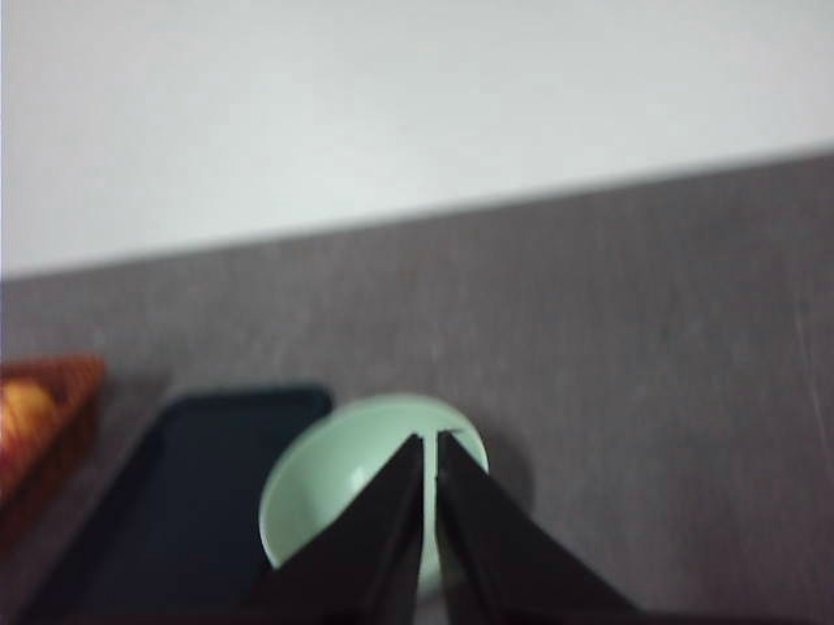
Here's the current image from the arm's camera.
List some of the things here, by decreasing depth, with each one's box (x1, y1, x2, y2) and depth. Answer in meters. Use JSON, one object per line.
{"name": "brown basket", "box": [0, 354, 104, 556], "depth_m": 0.522}
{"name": "yellow fruit", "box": [0, 379, 56, 439], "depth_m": 0.469}
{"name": "black tray", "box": [22, 387, 331, 622], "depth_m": 0.419}

